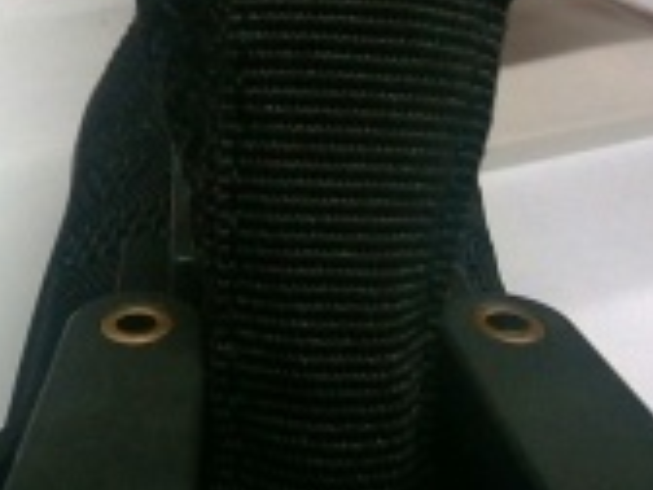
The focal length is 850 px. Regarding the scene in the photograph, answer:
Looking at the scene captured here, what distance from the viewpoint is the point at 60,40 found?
1.302ft

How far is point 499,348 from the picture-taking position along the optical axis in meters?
0.079

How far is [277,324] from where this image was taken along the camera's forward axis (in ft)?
0.251

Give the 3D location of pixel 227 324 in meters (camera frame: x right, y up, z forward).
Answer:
(-0.009, -0.007, 0.078)

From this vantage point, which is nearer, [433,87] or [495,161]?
[433,87]

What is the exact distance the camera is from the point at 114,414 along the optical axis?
0.065m

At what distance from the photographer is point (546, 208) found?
321 millimetres

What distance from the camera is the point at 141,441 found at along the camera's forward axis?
62 millimetres

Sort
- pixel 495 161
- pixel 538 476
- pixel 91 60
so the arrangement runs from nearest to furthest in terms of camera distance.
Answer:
1. pixel 538 476
2. pixel 495 161
3. pixel 91 60

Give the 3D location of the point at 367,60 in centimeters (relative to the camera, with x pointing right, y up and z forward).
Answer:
(0.3, 1.6, 7.4)

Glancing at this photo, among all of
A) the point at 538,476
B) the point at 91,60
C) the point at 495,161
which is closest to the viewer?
the point at 538,476

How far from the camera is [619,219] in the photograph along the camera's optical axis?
0.320 metres

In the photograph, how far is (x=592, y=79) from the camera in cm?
39.5

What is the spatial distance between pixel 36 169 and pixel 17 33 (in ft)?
0.441

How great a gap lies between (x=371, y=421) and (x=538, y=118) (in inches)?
11.80

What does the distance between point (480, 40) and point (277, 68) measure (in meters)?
0.019

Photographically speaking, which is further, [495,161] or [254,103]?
[495,161]

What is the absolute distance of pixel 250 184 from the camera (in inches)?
2.96

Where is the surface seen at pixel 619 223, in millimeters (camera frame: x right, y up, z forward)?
(101, 8, 316)

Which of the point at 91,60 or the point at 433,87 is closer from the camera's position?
the point at 433,87

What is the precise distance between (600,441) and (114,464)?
0.036 meters
